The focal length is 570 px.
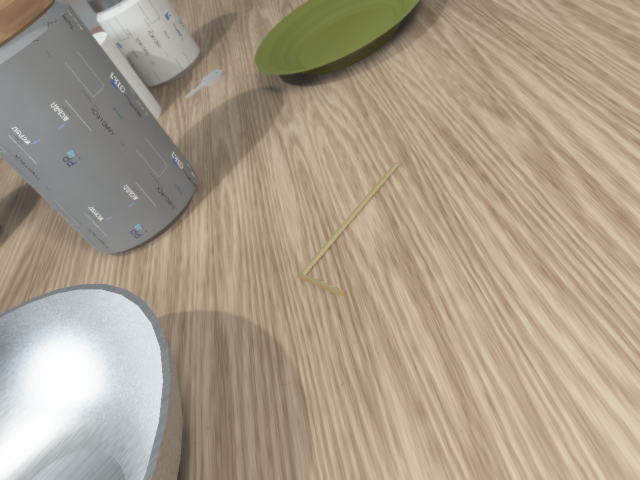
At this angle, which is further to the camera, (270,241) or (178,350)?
(270,241)

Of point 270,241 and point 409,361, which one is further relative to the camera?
point 270,241

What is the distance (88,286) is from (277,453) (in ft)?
0.366

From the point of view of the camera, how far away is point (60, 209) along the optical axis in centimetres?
34.3

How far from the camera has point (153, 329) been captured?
0.213 meters

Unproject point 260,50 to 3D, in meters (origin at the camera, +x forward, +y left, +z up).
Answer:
(0.456, 0.048, 0.153)

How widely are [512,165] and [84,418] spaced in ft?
0.759

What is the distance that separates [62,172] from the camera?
12.50 inches

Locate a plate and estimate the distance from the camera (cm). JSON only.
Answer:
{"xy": [329, 35], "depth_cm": 45.8}

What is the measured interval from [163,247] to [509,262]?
0.702 ft

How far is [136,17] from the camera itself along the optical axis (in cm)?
51.6

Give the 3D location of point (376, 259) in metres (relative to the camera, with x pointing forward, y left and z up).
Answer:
(0.261, -0.026, -0.009)

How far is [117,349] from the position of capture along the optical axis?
10.01 inches

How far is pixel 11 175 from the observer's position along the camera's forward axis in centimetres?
58.4

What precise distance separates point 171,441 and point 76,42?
22.7 centimetres

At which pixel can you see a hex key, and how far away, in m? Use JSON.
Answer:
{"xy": [338, 233], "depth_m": 0.283}

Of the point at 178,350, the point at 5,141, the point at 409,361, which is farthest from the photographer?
the point at 5,141

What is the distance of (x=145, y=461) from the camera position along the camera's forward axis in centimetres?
23.1

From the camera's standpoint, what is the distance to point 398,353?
0.721ft
